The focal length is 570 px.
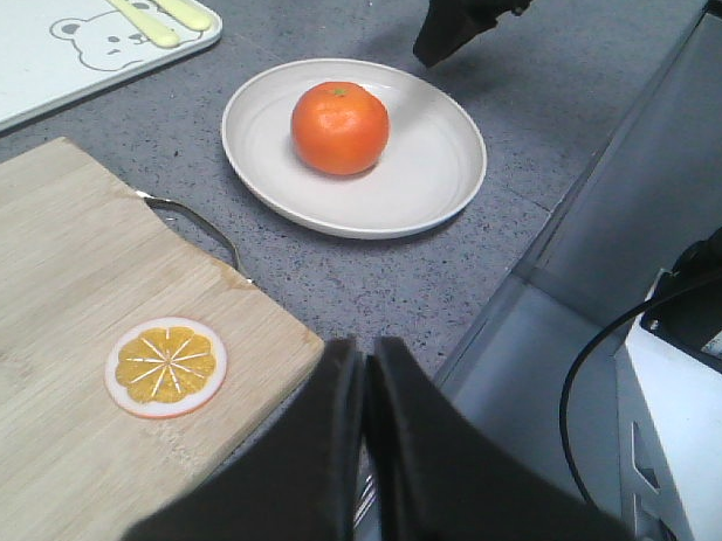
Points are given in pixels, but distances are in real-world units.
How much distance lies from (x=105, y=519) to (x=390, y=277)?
0.675 ft

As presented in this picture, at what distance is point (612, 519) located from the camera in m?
0.06

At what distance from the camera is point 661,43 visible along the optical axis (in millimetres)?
641

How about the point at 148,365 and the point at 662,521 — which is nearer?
the point at 148,365

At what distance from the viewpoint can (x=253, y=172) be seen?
0.41 m

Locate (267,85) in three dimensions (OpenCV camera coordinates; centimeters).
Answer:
(-7.6, -15.0, 45.9)

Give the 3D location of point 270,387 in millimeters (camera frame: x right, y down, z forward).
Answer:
(-46, 60, 299)

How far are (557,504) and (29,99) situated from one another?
47.5cm

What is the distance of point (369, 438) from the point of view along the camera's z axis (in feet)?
0.38

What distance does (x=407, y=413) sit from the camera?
0.292ft

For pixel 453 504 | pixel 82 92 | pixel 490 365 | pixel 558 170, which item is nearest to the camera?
pixel 453 504

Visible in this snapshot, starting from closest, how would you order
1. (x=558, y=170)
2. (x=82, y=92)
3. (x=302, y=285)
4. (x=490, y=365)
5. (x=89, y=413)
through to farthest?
(x=89, y=413) → (x=302, y=285) → (x=82, y=92) → (x=558, y=170) → (x=490, y=365)

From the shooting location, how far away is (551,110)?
528 mm

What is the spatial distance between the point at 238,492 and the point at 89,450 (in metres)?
0.23

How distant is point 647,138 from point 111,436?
3.420 feet

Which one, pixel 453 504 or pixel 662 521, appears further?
pixel 662 521

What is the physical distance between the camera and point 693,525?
1.426ft

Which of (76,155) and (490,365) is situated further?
(490,365)

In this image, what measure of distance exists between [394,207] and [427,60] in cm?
13.1

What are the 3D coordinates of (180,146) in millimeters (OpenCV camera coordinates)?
(-135, -93, 429)

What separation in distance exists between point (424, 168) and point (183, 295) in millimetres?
219

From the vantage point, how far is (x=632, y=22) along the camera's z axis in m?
0.67

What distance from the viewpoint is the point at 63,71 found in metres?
0.45
